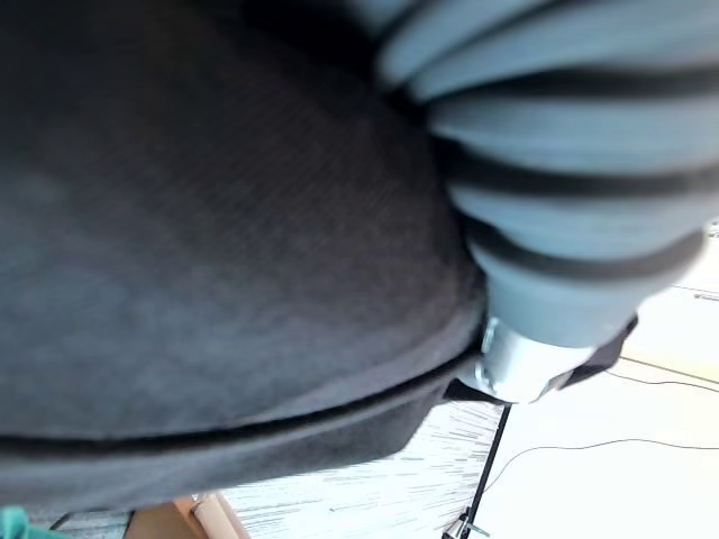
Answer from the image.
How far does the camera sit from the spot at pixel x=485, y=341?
About 96 mm from the camera.
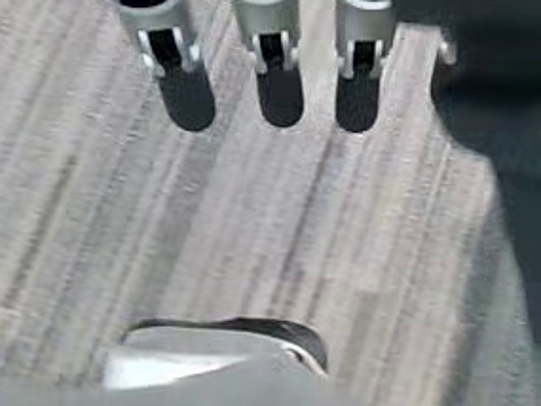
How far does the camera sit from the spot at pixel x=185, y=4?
About 148 mm from the camera.
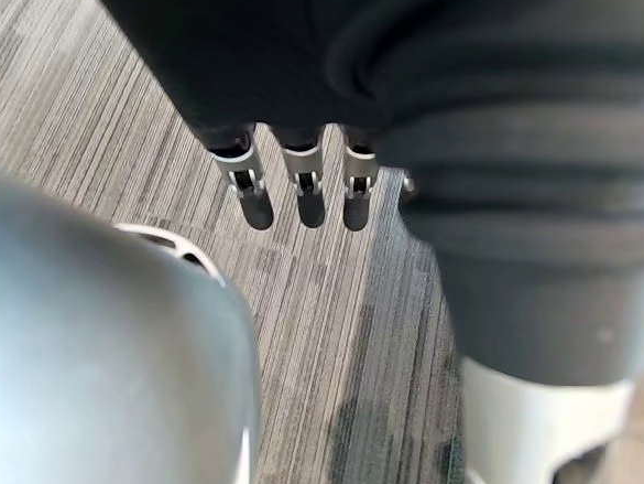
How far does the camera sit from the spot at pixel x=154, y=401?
About 115 mm from the camera.
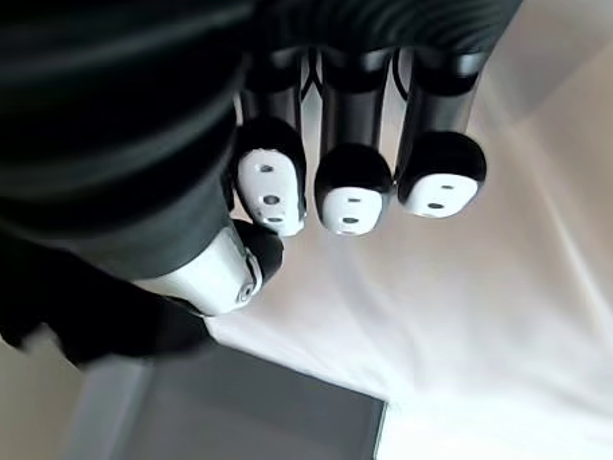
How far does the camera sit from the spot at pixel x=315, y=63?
About 138 mm from the camera.
